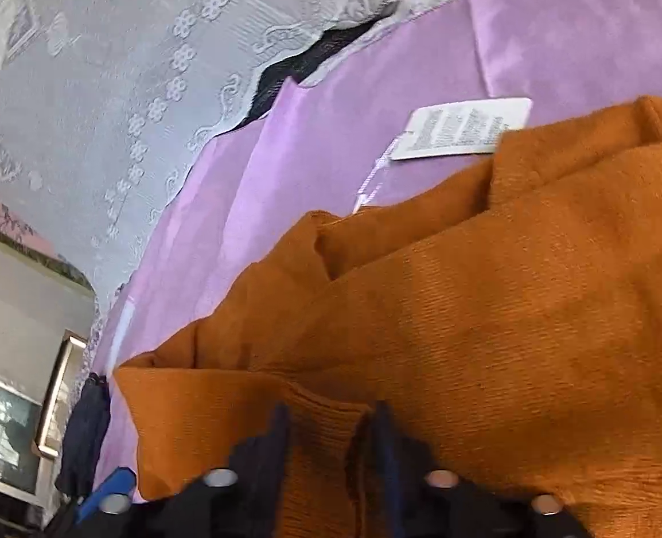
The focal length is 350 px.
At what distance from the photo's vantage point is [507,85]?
0.526 ft

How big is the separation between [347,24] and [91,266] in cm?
96.0

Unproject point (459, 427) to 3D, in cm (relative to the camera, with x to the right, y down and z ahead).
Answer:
(3.6, 4.3, 8.6)

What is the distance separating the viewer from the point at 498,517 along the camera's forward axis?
0.188 ft

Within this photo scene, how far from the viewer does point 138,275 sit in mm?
584

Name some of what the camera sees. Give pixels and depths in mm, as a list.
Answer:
- tag [468, 126]: 170 mm
- cardigan [558, 334]: 76 mm

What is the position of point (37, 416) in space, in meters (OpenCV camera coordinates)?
(-1.473, 0.652, 1.188)

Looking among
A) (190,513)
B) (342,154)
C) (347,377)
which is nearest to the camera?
(190,513)

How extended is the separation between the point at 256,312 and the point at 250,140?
30.6cm

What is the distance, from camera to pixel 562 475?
60 mm

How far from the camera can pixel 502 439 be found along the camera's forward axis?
0.076 meters

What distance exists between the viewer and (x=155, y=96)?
511 millimetres

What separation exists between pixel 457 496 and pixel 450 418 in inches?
1.13

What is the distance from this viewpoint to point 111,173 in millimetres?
648

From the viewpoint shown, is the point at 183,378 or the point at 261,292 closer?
the point at 183,378

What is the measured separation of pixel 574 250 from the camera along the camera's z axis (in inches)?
3.27

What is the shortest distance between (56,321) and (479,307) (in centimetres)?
189.7

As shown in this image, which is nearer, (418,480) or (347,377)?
(418,480)
